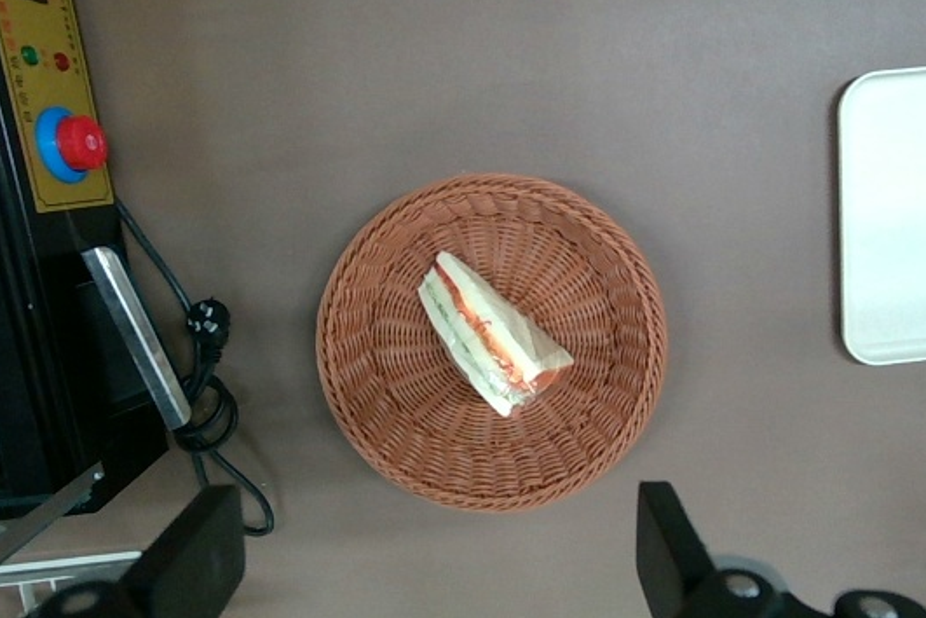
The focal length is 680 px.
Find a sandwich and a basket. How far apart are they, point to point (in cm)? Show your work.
Sandwich: at (492, 332), depth ≈ 52.7 cm
Basket: at (388, 430), depth ≈ 60.4 cm
Gap in the image plane ≈ 13.7 cm
Depth gap = 60.4 − 52.7 = 7.7 cm
Total distance = √(gap in the image plane² + depth gap²) = √(13.7² + 7.7²) = 15.7 cm
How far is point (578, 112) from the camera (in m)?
0.591
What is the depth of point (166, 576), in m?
0.111
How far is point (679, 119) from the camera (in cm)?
59.4
